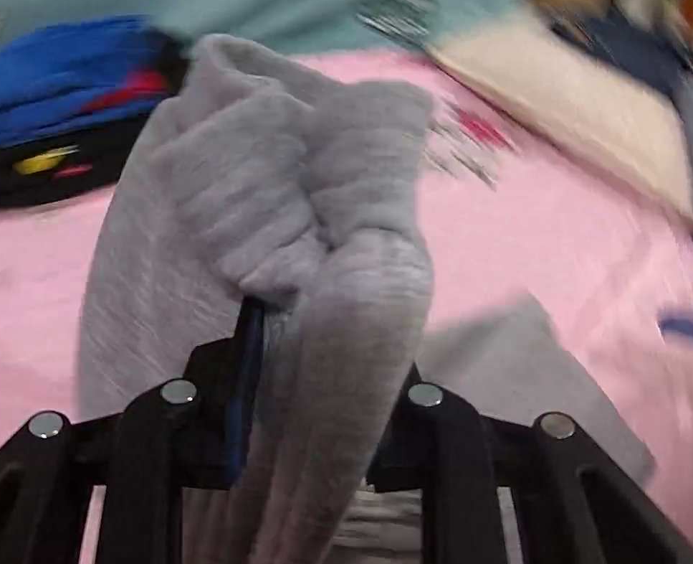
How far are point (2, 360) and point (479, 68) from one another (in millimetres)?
722

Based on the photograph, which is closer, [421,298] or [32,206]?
[421,298]

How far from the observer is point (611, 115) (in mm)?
521

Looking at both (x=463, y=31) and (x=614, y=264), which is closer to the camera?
(x=614, y=264)

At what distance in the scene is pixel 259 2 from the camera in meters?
0.549

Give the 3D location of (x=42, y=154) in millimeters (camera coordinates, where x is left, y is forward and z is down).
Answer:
(296, 342, -113)

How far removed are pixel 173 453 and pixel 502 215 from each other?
0.452 meters

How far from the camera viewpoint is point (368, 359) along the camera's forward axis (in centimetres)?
8.6

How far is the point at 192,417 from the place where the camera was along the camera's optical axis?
0.077m

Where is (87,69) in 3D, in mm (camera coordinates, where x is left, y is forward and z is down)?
(255, 341, -201)

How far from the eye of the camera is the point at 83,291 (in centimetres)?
32.7

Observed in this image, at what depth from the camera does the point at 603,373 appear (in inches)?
12.75

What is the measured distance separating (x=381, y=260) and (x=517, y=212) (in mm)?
427

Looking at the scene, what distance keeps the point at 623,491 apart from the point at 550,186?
20.82 inches

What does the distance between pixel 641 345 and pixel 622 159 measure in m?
0.300

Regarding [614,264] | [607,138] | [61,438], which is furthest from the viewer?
[607,138]

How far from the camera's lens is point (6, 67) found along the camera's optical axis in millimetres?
296

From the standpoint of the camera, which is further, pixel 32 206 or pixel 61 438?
pixel 32 206

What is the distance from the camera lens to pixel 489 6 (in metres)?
0.755

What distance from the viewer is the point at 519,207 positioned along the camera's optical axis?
47.7cm

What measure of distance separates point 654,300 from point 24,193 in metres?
0.651

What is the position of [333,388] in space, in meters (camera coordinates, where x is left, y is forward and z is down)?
(0.002, 0.088, 0.022)

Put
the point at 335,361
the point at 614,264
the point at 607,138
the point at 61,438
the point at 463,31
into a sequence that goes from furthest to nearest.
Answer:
the point at 463,31, the point at 607,138, the point at 614,264, the point at 335,361, the point at 61,438
